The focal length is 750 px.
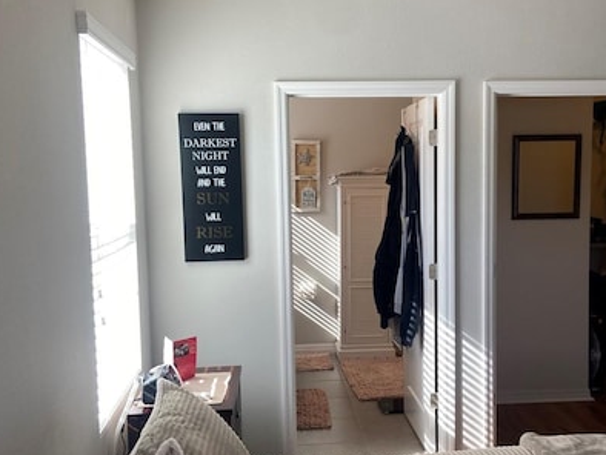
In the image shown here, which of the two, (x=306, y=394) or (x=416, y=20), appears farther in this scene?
(x=306, y=394)

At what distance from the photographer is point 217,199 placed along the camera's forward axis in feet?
12.1

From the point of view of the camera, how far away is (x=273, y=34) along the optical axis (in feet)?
12.1

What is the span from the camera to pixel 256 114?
371cm

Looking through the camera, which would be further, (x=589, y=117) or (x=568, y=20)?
(x=589, y=117)

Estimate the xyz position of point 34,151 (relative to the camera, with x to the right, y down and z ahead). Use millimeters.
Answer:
(-694, -196, 1994)

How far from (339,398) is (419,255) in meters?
1.51

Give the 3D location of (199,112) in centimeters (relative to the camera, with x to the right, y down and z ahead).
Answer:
(-50, -55, 368)

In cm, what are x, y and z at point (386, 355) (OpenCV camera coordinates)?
(72, 110, 629)

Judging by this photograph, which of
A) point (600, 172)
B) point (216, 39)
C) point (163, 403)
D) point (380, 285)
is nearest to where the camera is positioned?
point (163, 403)

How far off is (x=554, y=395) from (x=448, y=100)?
2375 mm

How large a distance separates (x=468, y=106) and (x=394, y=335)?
189 centimetres

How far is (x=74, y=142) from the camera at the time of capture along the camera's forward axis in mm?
2390

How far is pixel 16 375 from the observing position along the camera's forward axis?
5.80ft

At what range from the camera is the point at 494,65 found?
375 cm

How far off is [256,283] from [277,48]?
1163 mm

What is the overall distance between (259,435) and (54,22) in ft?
7.60

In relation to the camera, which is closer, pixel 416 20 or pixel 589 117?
pixel 416 20

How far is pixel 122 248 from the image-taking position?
3.25 meters

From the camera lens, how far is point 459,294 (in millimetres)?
3782

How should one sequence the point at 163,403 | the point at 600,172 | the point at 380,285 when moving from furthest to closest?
the point at 600,172, the point at 380,285, the point at 163,403

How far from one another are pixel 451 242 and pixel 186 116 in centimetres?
145

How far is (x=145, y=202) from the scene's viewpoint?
3.69 m
